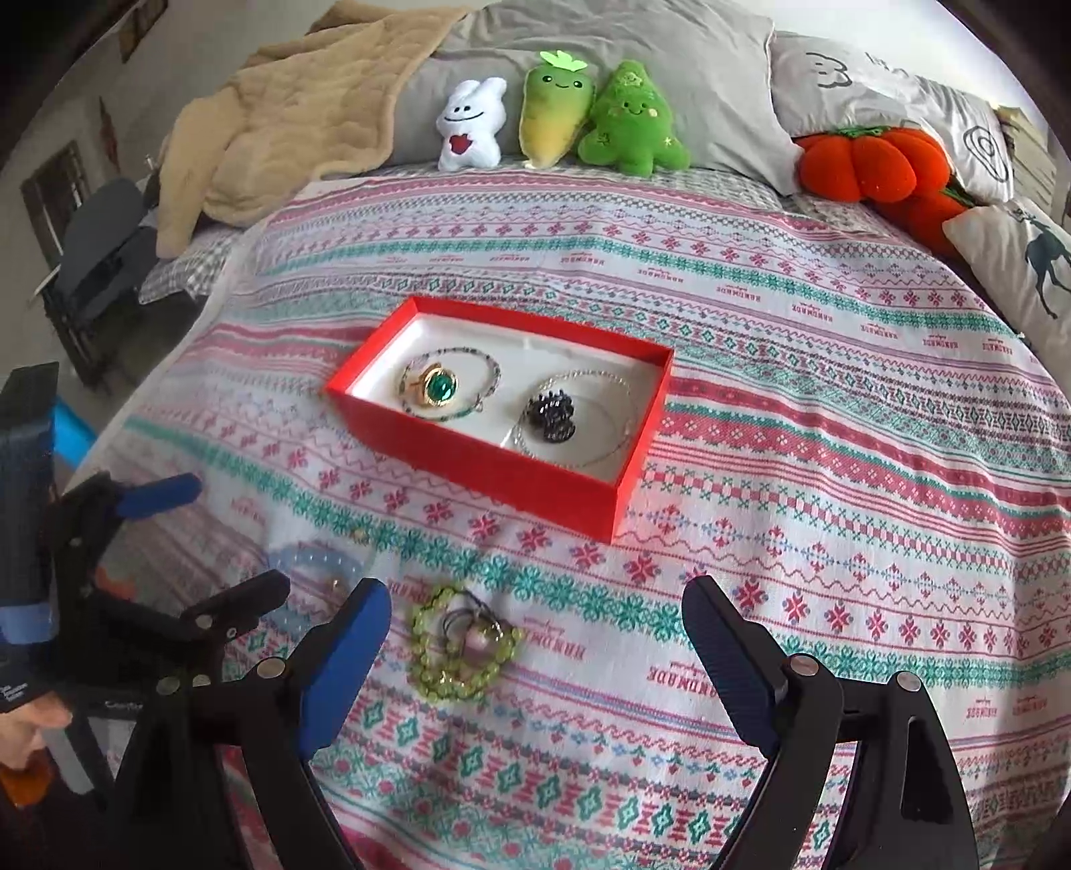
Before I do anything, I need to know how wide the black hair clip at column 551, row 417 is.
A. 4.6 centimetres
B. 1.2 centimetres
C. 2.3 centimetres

C

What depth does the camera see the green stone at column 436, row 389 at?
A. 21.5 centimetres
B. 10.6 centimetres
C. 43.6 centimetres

A

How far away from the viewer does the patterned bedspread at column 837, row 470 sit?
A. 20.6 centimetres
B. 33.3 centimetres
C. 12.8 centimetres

A

